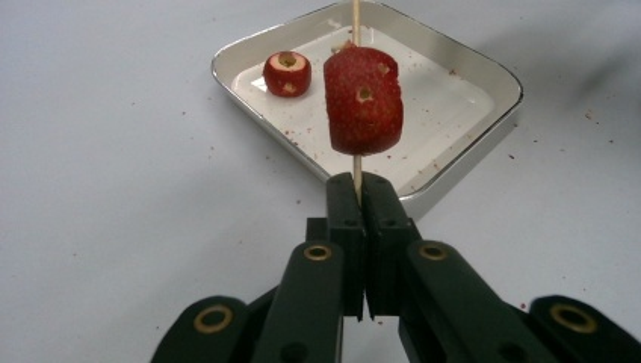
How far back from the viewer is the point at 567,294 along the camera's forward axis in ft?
0.458

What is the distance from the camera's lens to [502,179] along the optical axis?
17.7 centimetres

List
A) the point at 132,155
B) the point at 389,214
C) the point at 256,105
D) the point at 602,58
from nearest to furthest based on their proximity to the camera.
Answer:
the point at 389,214
the point at 132,155
the point at 256,105
the point at 602,58

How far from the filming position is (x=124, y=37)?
0.237 metres

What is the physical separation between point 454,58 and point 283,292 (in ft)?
0.733

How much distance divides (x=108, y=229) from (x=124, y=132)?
0.204 ft

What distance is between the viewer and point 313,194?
0.164 metres

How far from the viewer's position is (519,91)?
0.196m

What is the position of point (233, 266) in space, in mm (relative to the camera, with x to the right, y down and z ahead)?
(-36, 36, 139)

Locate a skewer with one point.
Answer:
[356,170]

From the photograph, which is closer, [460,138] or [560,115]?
[460,138]

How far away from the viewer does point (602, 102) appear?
225 millimetres

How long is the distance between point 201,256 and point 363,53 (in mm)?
108

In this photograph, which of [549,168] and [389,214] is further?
[549,168]

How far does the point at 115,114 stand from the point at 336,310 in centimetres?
19.3

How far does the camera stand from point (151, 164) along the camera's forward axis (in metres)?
0.169

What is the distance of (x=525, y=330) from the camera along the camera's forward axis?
47 mm

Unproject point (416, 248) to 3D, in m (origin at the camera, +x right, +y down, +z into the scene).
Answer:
(0.020, 0.014, 0.067)
